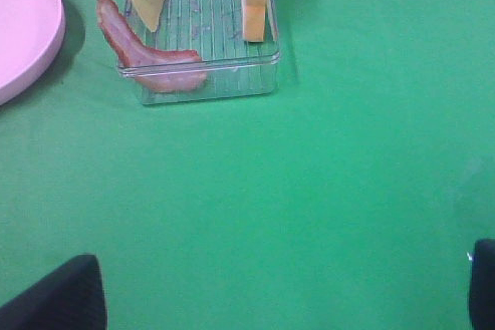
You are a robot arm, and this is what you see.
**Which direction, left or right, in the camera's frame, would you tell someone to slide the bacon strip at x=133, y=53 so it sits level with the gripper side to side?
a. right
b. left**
a

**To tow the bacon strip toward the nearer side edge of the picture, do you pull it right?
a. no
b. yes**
a

